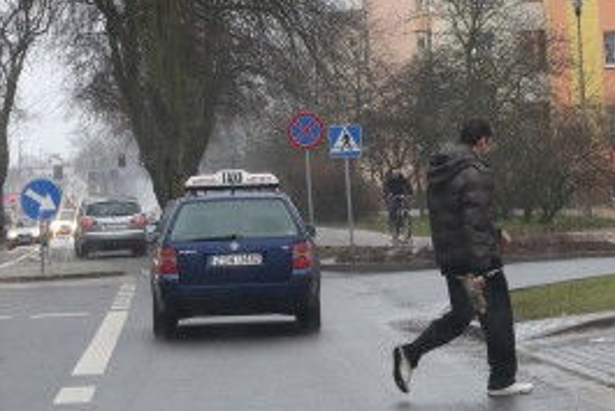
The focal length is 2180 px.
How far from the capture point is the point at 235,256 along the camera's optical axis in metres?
21.7

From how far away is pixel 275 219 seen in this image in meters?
22.3

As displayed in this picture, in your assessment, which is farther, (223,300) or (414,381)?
(223,300)

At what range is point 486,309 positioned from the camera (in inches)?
555

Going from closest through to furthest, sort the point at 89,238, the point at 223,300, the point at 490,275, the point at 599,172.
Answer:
the point at 490,275
the point at 223,300
the point at 599,172
the point at 89,238

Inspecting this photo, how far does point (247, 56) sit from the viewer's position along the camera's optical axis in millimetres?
54042

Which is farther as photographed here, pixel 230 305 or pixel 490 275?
pixel 230 305

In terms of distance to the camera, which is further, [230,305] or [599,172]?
[599,172]

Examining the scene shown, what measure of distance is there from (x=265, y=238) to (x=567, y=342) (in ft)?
15.0

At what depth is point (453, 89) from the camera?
5755cm

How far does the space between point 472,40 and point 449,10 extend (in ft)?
13.1

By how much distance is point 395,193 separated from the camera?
49.0 metres

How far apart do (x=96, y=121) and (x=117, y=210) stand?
63.0 feet

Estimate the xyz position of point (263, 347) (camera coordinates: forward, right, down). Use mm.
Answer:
(19999, -402, 1296)

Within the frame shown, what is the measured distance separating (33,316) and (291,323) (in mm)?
4412

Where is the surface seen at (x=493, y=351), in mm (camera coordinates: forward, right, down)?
(13967, 1193, 942)

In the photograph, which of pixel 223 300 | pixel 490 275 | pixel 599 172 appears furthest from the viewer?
pixel 599 172

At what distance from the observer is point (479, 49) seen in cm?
6250

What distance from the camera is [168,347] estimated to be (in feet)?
66.7

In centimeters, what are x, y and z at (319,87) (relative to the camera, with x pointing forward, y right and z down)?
(5751, 31, -312)

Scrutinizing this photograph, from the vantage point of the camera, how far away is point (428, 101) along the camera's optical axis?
5860 centimetres

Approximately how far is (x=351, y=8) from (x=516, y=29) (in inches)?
367

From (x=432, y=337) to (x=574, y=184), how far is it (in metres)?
34.9
